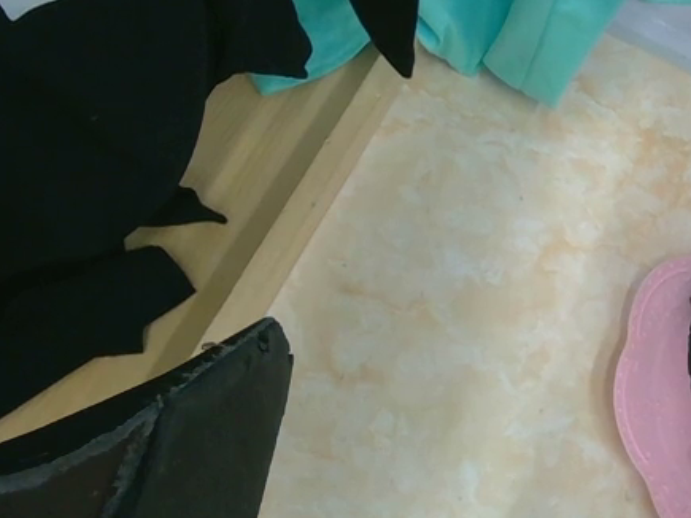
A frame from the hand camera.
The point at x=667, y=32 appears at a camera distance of 565 millimetres.
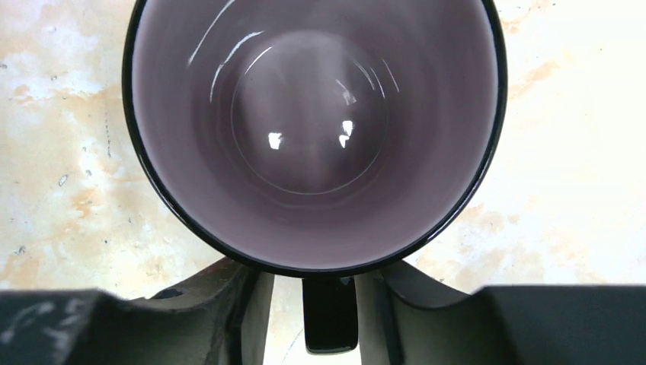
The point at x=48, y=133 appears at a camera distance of 159 millimetres.
